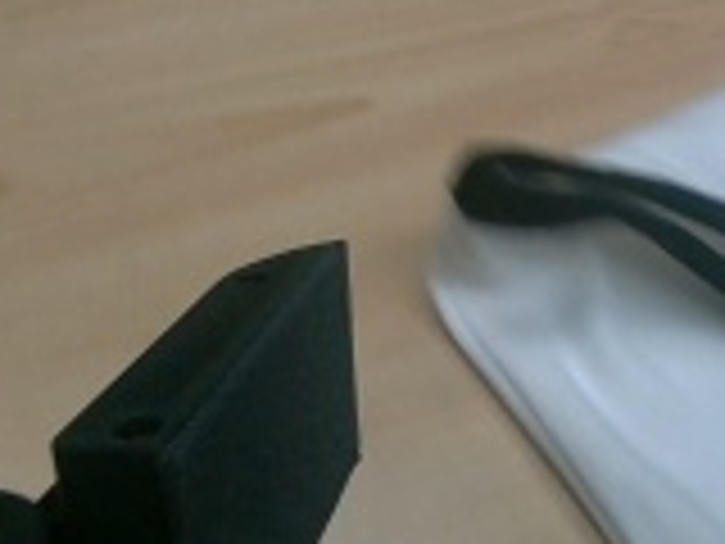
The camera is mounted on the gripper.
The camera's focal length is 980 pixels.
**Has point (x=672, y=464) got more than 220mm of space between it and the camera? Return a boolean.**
false

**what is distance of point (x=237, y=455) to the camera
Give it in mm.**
79mm

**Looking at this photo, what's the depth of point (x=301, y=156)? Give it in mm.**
211mm

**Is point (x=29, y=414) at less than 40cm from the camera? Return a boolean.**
true

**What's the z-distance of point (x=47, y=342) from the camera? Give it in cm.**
18.1cm

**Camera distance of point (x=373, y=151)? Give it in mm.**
212mm

